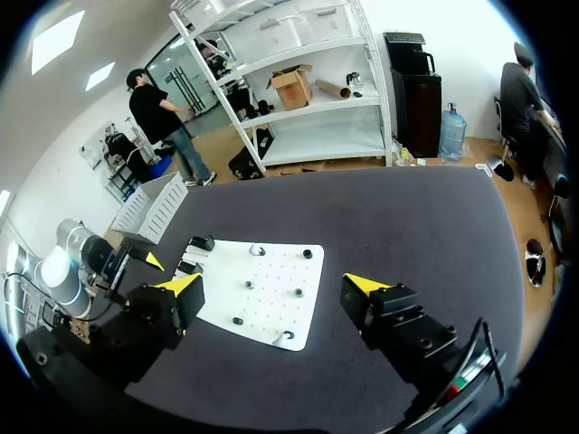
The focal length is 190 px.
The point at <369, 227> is 0.0cm above the table.
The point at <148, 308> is 21.7cm above the table.
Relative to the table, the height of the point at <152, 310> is 21.5cm.
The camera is 26.1cm above the table.
